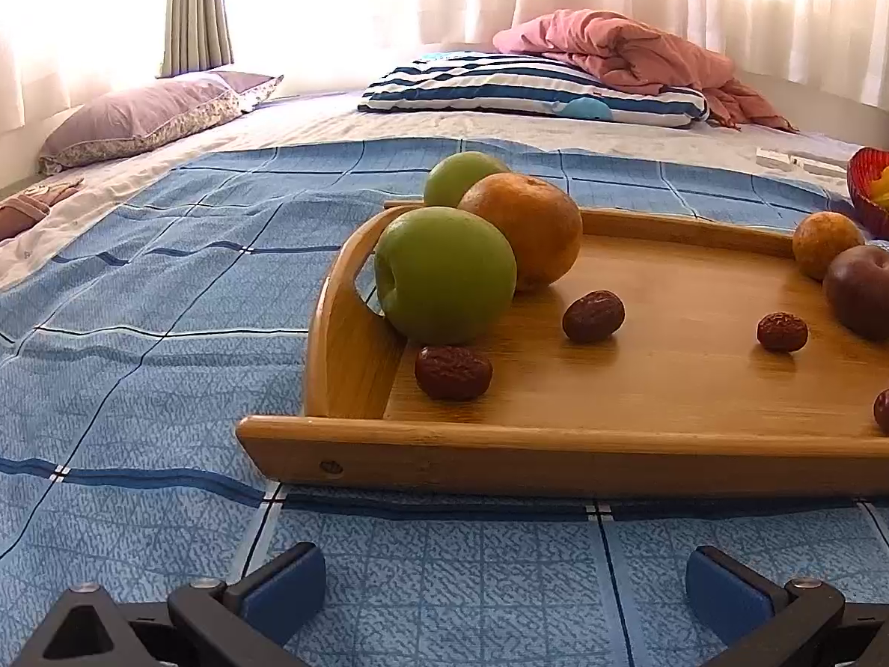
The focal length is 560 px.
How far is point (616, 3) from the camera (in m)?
1.240
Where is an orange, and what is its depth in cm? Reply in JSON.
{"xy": [530, 210], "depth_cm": 25.0}
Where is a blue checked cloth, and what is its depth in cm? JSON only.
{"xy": [77, 447], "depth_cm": 18.3}
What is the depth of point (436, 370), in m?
0.200
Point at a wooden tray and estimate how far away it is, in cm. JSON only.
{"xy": [676, 406], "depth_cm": 21.7}
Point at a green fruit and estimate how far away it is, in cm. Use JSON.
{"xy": [443, 265], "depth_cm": 21.1}
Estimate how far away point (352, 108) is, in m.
1.034
